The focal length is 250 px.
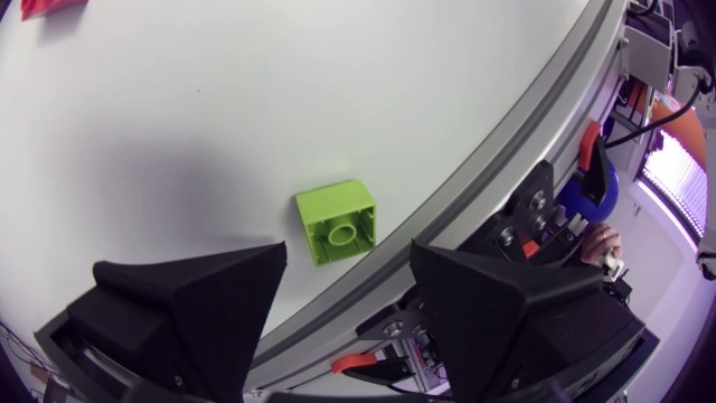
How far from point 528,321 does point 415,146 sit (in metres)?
0.101

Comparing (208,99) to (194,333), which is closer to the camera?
(194,333)

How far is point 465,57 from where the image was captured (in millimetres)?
105

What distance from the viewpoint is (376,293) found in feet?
0.488

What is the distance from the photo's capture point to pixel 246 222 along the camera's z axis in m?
0.118

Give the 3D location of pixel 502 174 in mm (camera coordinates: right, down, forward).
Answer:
(87, -5, 123)

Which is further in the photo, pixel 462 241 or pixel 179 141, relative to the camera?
pixel 462 241

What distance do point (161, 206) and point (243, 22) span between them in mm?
88

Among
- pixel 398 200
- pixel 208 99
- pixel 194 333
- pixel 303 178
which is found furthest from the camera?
pixel 398 200

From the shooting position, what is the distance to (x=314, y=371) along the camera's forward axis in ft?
0.596

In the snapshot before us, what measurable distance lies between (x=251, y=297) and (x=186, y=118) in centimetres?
7.0

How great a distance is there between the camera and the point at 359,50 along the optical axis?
0.090 m

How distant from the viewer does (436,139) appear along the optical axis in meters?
0.128

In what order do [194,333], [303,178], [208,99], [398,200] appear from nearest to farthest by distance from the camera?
[194,333] < [208,99] < [303,178] < [398,200]

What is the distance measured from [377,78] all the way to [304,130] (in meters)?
0.037

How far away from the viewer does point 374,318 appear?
14.4 cm

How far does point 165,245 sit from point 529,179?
0.200 metres

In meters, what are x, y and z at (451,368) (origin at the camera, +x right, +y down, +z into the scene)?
(0.037, 0.066, 0.067)

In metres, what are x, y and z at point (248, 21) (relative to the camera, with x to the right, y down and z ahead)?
(-0.034, -0.055, 0.070)

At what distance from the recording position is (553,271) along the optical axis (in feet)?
0.155

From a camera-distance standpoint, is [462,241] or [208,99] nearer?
[208,99]

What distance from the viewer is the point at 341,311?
0.159 m

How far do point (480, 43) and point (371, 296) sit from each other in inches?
6.29
